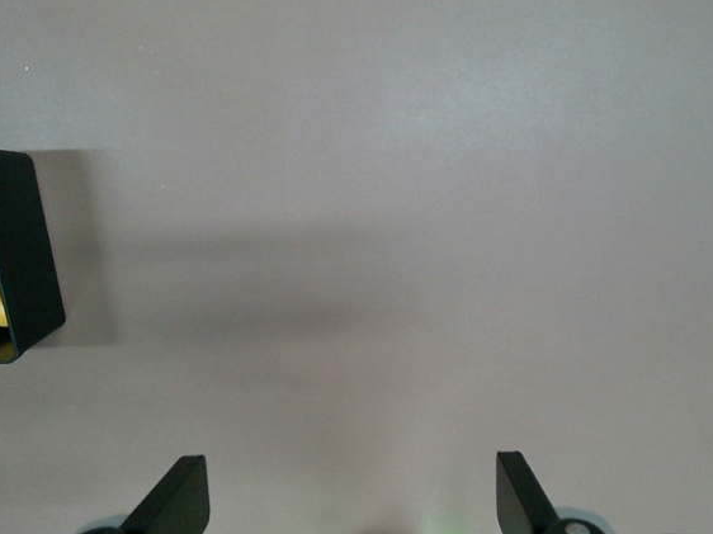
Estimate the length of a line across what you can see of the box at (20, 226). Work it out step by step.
Real size: about 23.6 cm
Endpoints: (20, 152), (20, 355)
Size in pixels = 355 - 152 = 203 px
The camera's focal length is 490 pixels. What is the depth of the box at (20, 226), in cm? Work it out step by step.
Depth = focal length * real size / size in pixels = 490 * 23.6 / 203 = 57.0 cm
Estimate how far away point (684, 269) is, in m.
0.61
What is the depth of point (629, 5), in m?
0.54
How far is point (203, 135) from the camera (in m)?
0.58
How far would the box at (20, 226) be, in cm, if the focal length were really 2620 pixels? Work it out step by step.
Depth = focal length * real size / size in pixels = 2620 * 23.6 / 203 = 304.6 cm
